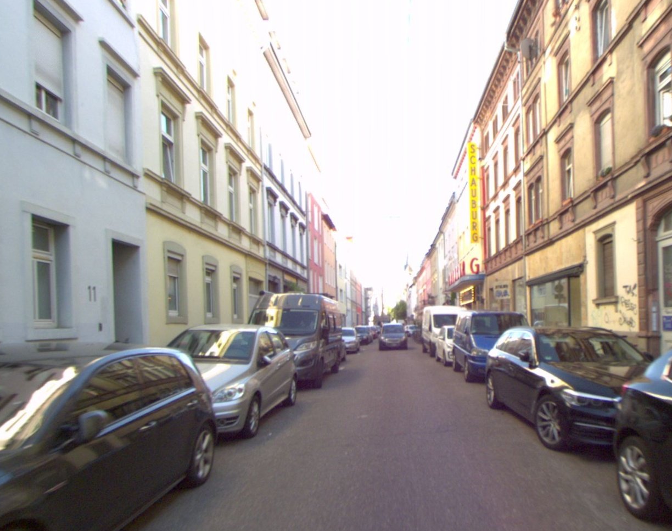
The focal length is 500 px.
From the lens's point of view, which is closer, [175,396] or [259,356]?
[175,396]

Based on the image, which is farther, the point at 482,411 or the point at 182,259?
the point at 182,259

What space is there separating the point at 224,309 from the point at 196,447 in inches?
519

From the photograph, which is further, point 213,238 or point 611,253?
point 213,238

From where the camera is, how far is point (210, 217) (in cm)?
1725

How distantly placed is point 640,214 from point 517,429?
7.08m

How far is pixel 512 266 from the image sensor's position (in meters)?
24.4

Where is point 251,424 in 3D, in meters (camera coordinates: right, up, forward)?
(-1.16, -2.26, 7.02)

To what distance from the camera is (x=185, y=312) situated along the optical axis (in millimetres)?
14674

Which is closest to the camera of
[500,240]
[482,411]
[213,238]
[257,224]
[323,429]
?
[323,429]

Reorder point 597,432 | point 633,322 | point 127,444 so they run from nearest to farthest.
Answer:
point 127,444
point 597,432
point 633,322

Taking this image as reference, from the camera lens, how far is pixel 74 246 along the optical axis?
10078mm

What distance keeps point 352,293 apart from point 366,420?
208ft

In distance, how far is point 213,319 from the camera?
17.2 metres

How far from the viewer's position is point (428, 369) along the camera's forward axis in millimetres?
16820

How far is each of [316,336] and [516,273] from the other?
14.4m

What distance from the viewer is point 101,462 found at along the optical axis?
3.41 meters

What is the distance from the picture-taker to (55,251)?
9736 mm

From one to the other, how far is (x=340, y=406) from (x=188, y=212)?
8239 mm

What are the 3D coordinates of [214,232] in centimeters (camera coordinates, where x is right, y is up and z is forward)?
(-391, 102, 1748)

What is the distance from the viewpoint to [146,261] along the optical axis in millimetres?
12762

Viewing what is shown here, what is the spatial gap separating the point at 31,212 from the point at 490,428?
27.0 feet

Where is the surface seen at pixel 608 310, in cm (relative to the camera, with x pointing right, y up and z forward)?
(762, -123, 1306)
